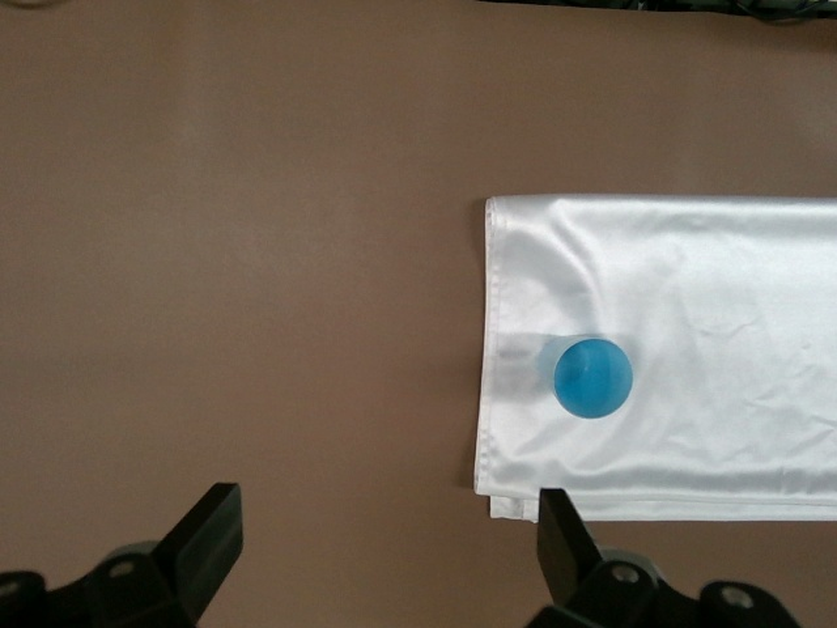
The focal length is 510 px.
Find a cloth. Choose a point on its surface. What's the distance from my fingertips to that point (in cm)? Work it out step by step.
Where the fingertips would meet: at (390, 511), depth ≈ 16.4 cm
Cloth: at (713, 291), depth ≈ 54.0 cm
Ahead = object depth − fingertip depth = 54.0 − 16.4 = 37.6 cm
Right of the fingertips ≈ 32.2 cm
Down from the fingertips ≈ -9.3 cm
Distance = √(ahead² + right² + down²) = √(37.6² + 32.2² + (-9.3)²) = 50.4 cm
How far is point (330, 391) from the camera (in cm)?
54.5
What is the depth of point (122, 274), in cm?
52.8
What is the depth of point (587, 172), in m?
0.530
